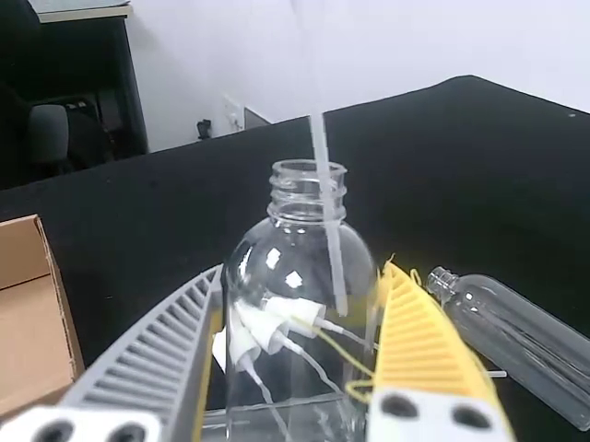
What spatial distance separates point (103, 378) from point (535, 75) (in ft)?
2.577

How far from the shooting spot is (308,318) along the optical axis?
0.350 ft

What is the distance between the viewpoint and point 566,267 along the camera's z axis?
339 mm

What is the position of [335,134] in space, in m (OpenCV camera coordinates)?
(0.071, -0.113, 0.588)

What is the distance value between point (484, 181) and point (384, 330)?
1.370ft

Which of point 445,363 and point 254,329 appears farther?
point 254,329

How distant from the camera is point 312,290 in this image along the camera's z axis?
107mm

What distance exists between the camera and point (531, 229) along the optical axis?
385mm

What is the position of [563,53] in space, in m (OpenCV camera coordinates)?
(0.429, -0.248, 0.643)

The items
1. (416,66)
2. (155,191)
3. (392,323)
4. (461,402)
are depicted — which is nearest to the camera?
(461,402)

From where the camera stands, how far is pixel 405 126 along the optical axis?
61.4 centimetres

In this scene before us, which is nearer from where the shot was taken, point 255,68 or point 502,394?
point 502,394

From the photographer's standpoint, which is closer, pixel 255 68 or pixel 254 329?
pixel 254 329

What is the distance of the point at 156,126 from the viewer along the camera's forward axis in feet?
5.561

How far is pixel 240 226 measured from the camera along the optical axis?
39.4cm

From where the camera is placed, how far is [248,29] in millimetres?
1210

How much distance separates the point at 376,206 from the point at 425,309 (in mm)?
325

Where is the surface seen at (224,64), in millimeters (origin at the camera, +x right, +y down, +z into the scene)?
(-194, -487, 1362)

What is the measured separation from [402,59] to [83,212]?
687mm

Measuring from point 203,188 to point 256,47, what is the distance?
87.8 centimetres

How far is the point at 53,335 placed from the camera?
0.281 metres

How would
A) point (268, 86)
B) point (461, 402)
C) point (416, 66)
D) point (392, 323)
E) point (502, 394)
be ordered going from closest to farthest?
point (461, 402)
point (392, 323)
point (502, 394)
point (416, 66)
point (268, 86)

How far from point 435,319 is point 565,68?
72.2cm
